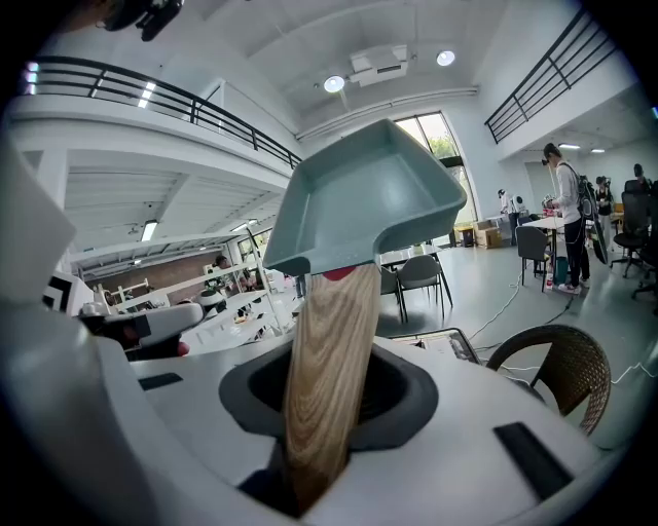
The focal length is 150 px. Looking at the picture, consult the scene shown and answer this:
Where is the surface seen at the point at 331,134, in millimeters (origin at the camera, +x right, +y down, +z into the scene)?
(21, -4052, 4319)

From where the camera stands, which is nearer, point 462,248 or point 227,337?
point 227,337

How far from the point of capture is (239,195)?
2948 millimetres

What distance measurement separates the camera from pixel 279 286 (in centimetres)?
538.2

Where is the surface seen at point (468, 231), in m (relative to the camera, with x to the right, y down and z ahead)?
(3.759, -0.721, 3.437)

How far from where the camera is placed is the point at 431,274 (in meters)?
1.457

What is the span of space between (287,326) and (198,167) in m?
2.417

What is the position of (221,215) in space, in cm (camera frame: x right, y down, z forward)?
(-287.5, -112.6, 354.8)

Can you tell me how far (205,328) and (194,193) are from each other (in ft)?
7.773

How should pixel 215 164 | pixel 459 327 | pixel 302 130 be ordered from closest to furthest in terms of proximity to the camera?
pixel 459 327, pixel 215 164, pixel 302 130

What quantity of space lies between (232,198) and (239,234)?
1771 mm

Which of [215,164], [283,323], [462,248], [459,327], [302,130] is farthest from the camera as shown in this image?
[302,130]

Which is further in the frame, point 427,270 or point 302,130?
point 302,130

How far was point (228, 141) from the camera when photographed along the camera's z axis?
152.1 centimetres

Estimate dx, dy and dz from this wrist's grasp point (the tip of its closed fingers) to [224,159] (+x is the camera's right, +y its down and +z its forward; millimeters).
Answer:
(-1351, -1311, 1469)

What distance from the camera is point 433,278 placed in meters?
1.563

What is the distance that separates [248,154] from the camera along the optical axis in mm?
1851

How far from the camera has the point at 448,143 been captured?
3306 mm

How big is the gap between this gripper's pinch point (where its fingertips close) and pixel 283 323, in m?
2.446

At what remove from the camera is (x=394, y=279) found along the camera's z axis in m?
1.611

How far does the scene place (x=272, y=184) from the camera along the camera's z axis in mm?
2460

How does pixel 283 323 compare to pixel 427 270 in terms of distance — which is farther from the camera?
pixel 283 323

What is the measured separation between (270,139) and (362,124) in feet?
9.817

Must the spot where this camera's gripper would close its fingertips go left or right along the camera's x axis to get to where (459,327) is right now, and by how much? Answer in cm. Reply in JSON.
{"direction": "right", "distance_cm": 130.8}

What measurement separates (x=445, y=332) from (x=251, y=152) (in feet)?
9.396

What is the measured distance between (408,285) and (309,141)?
5.444 meters

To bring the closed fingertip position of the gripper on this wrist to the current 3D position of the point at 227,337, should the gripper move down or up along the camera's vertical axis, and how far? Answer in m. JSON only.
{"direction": "down", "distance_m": 0.901}
